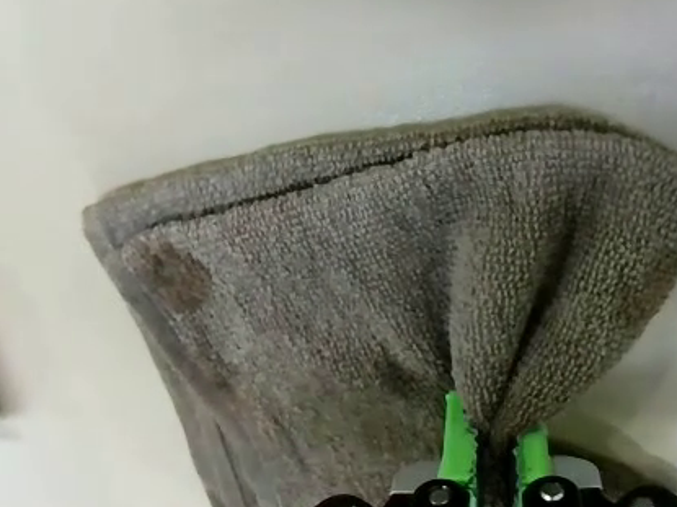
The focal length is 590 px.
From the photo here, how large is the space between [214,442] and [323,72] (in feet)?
0.355

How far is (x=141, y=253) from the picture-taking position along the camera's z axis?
0.148 meters

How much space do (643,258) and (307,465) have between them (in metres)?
0.102

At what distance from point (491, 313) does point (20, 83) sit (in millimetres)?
149

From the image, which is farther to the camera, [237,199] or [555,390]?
[237,199]

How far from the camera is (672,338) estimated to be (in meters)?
0.131

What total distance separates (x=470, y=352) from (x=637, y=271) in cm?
3.9

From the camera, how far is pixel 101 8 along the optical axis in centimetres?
14.3

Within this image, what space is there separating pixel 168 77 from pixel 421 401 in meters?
0.103

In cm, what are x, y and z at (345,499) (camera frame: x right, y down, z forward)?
(0.1, 4.5, 10.2)

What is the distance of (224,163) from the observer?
0.474 feet

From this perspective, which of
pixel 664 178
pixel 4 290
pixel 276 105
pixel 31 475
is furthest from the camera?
pixel 31 475

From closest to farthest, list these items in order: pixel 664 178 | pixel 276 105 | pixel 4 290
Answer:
pixel 664 178
pixel 276 105
pixel 4 290

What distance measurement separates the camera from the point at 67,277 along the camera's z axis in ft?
0.586

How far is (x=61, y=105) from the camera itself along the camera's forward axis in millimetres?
157

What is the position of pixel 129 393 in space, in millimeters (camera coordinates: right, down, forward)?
(-71, 47, 189)

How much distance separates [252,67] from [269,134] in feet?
0.056

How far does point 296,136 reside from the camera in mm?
141

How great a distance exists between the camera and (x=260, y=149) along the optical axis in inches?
5.62

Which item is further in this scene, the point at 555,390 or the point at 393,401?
the point at 393,401

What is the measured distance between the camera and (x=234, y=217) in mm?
138

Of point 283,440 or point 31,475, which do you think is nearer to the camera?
point 283,440

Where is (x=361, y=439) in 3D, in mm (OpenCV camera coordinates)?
(6, 48, 149)
